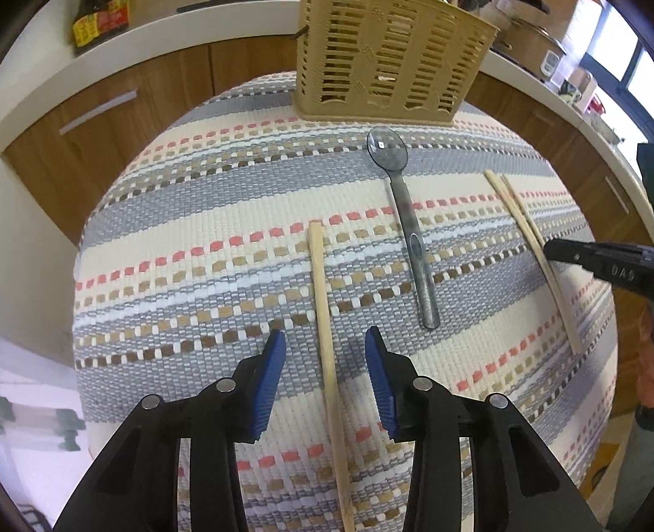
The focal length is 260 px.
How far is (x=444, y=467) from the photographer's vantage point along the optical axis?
4.3 cm

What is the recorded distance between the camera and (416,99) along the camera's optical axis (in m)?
0.211

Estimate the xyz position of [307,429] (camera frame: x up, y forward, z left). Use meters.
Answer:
(-0.081, 0.110, 0.010)

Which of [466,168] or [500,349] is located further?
[466,168]

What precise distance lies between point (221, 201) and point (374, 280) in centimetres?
11.5

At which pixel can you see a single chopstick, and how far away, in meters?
(323,309), 0.137 meters

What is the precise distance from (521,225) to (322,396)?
8.79 inches

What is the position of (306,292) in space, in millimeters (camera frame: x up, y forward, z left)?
(-14, 143, 12)

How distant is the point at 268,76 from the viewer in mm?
260

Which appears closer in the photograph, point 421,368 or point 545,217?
point 421,368

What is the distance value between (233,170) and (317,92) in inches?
4.07

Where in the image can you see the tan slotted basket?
(391,56)

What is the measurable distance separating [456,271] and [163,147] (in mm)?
266

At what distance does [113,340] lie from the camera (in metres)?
0.114

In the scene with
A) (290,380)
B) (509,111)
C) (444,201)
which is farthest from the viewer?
(509,111)

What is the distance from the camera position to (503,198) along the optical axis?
203 mm

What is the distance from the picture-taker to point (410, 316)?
14.4 cm

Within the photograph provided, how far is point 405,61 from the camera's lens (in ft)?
0.553

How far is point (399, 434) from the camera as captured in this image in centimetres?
6.0
